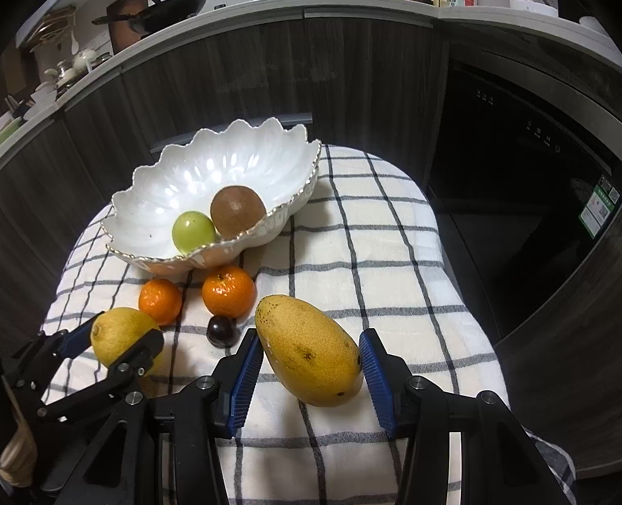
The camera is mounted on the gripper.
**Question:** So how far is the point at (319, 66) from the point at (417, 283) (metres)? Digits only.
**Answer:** 0.661

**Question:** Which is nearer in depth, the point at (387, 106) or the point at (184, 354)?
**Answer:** point at (184, 354)

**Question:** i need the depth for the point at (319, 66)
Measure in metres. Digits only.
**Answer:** 0.571

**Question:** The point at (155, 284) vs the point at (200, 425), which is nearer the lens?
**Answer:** point at (200, 425)

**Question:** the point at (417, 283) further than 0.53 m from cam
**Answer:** no

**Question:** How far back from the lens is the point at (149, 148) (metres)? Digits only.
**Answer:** 0.726

